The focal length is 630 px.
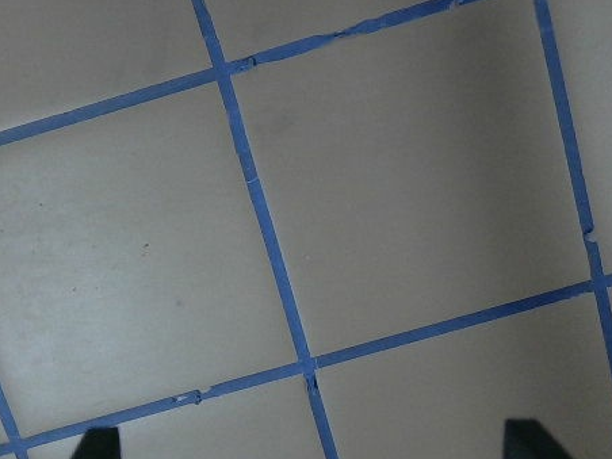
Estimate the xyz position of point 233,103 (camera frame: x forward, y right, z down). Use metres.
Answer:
(0.470, -0.055, -0.095)

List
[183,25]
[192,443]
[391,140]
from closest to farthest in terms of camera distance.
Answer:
[183,25], [391,140], [192,443]

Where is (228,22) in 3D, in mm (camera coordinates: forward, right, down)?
(457, -57, -153)

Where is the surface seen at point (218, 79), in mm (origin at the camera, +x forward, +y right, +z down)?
(465, -65, -113)

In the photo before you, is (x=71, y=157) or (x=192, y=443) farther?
(x=192, y=443)

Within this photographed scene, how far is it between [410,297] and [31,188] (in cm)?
30.9

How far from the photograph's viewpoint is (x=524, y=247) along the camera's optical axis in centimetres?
50.9

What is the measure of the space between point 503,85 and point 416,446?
0.299m

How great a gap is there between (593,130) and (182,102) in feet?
1.030

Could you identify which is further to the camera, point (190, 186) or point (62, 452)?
point (62, 452)

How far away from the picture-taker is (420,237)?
0.501 meters

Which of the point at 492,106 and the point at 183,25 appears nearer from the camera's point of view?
the point at 183,25

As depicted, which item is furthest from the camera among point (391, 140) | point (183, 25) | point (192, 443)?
point (192, 443)

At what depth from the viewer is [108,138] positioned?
18.43 inches

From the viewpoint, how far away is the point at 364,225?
0.496 m

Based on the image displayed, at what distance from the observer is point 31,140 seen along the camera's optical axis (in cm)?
46.4

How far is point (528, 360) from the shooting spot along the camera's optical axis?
528 millimetres

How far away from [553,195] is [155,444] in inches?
14.87

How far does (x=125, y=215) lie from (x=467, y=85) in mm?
279

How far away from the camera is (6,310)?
0.488 meters

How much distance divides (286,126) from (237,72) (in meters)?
0.054

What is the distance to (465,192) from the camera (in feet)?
1.630

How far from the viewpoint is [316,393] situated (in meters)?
0.520
